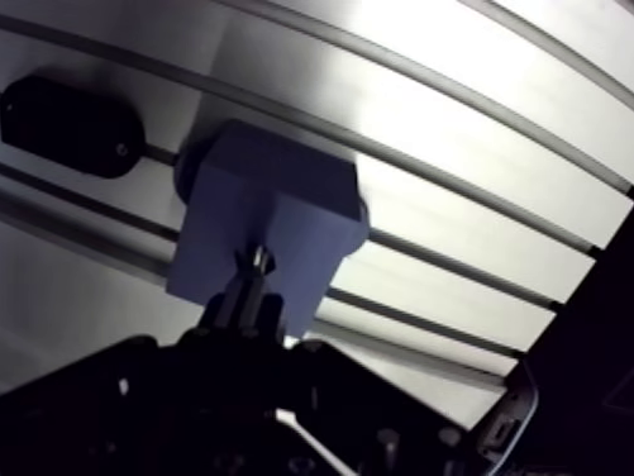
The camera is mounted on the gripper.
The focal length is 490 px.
the surface at 381,281 range from camera (mm) = 312
the surface at 381,281–the surface at 300,82 distance (mm) = 136
the surface at 346,176 distance to camera (mm) = 251
